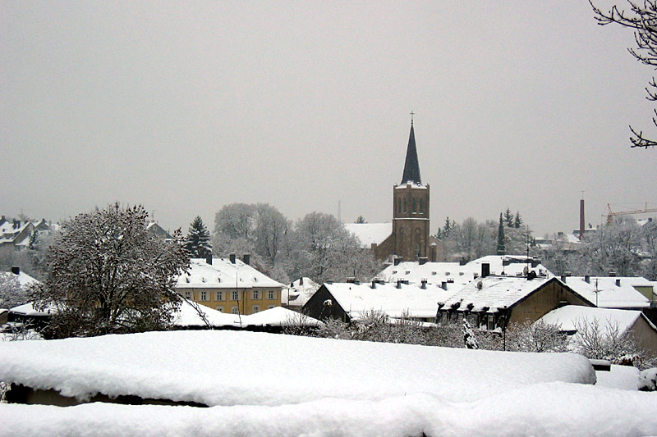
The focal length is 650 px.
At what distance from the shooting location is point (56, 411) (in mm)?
4582

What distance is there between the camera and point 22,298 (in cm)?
5166

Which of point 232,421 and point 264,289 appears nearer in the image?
point 232,421

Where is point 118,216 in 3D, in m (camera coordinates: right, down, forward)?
(-7.80, -0.09, 24.22)

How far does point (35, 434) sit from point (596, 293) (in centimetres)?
4728

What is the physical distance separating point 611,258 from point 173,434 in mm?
75777

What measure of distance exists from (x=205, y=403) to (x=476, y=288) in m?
36.3

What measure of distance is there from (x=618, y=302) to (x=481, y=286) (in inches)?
635

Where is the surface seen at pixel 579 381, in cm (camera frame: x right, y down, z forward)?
(254, 166, 659)

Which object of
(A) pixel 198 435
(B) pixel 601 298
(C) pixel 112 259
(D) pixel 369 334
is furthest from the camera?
(B) pixel 601 298

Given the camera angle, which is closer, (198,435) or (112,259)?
(198,435)

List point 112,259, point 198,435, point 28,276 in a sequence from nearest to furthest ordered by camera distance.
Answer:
point 198,435
point 112,259
point 28,276

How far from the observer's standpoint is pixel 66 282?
22.6 metres

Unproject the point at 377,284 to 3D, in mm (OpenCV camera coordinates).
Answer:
(3961, 5326, 52781)

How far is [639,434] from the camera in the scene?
421cm

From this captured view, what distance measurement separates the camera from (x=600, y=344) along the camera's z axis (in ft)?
81.7

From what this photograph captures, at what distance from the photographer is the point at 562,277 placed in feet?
165

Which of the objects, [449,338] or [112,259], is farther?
[449,338]

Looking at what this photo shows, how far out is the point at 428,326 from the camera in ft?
112

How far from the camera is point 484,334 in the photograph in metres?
31.8

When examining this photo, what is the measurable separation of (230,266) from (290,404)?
200 ft

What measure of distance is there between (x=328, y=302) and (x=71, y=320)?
23573mm

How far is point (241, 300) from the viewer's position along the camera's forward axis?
61.8 m
